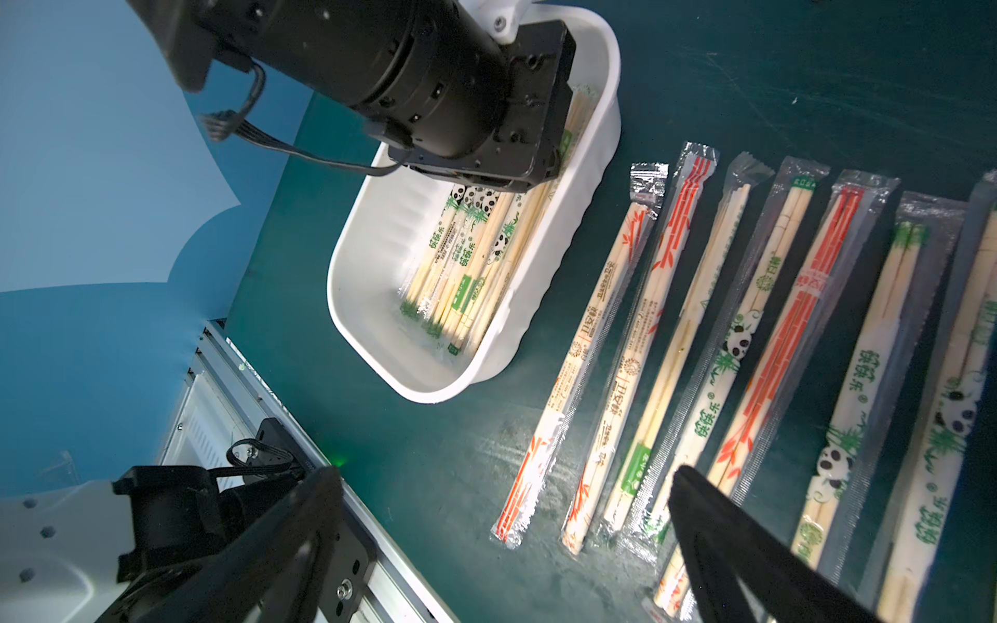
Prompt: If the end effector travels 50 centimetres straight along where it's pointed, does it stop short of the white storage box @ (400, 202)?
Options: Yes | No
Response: No

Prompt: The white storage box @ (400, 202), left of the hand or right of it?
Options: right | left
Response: left

